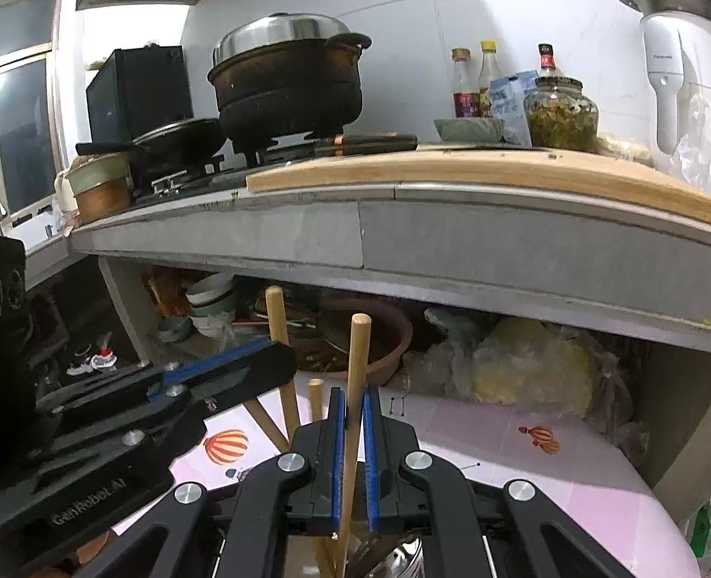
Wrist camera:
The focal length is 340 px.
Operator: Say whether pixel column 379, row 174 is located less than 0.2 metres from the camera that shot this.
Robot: nope
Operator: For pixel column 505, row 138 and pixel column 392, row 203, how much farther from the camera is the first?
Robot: ~0.288 metres
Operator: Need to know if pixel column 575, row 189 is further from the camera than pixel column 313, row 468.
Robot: yep
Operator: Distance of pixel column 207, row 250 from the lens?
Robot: ~0.393 metres
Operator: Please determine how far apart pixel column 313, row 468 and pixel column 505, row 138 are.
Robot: ~0.631 metres
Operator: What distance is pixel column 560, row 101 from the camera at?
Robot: ~0.386 metres
